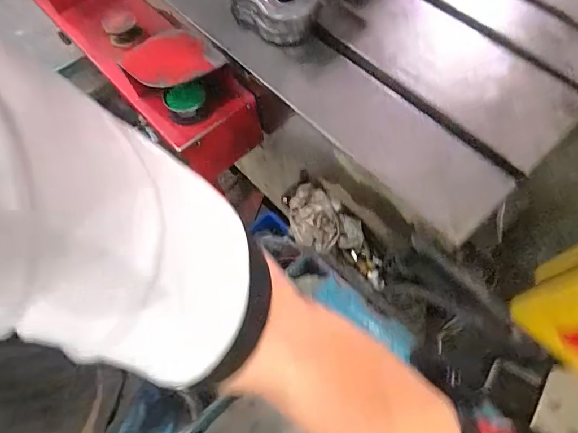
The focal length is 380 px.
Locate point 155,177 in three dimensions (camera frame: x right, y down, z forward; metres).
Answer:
(-0.058, -0.017, 0.170)

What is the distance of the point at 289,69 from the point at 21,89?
53.8 centimetres

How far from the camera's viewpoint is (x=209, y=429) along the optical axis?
0.724 meters

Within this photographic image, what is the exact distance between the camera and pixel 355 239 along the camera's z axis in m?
0.707

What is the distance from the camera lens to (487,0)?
64.3 centimetres

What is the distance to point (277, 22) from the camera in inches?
21.85

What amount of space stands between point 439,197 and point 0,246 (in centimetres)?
44.0

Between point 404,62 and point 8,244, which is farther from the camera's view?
point 404,62

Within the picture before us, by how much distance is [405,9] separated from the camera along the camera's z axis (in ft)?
1.985

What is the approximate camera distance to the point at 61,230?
137 mm

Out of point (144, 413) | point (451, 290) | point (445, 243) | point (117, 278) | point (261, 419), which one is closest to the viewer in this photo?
point (117, 278)

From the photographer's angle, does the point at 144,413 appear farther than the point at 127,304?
Yes

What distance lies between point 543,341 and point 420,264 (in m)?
0.261

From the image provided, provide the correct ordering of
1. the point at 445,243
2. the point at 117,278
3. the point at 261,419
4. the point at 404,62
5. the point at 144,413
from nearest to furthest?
the point at 117,278 < the point at 445,243 < the point at 404,62 < the point at 261,419 < the point at 144,413

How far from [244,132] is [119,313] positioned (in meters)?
0.567

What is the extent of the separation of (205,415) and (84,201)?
0.710m

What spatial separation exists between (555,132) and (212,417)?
73.8cm

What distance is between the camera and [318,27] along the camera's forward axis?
56.6 cm

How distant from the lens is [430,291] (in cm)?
52.0

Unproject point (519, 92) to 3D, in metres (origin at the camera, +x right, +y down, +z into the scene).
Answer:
(0.326, -0.176, 0.524)

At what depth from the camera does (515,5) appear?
62.5 cm

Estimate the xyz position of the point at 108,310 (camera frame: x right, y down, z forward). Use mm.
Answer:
(-71, 37, 157)

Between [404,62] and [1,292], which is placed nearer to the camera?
[1,292]
